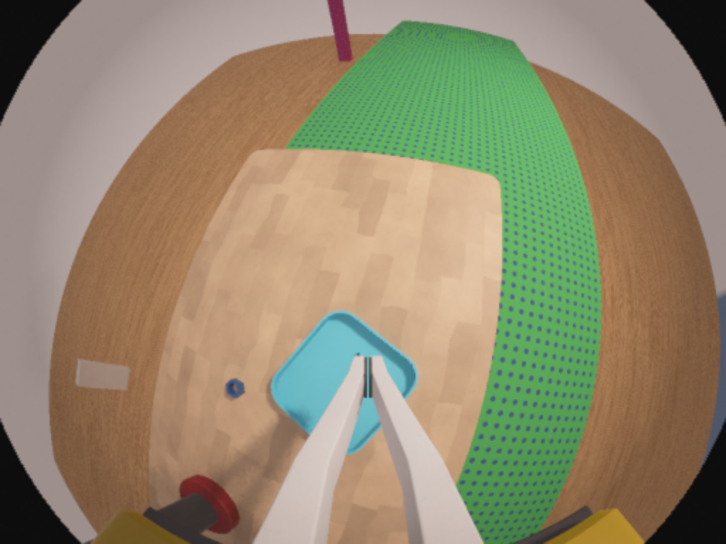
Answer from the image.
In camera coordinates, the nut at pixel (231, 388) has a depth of 8.8 inches.
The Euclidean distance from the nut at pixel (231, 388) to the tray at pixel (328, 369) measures 4.6 inches.
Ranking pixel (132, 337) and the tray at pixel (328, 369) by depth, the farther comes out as pixel (132, 337).
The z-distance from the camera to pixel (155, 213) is 63.4 inches.
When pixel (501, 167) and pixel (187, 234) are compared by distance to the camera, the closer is pixel (501, 167).
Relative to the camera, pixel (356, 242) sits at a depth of 10.7 inches.
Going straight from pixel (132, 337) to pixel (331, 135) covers 79.9 inches.
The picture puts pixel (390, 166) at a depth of 12.2 inches.
